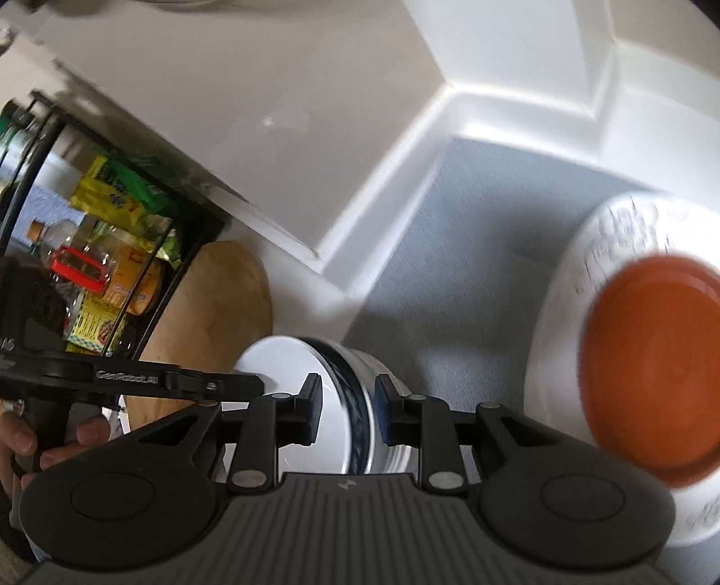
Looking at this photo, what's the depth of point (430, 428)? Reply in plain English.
7.8 centimeters, roughly.
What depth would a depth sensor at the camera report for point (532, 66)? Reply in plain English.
Point (532, 66) sits about 19.4 centimeters away.
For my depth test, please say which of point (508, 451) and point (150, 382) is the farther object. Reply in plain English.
Point (150, 382).
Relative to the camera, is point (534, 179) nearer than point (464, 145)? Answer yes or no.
yes
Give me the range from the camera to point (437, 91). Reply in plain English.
Roughly 27.7 centimeters from the viewpoint.
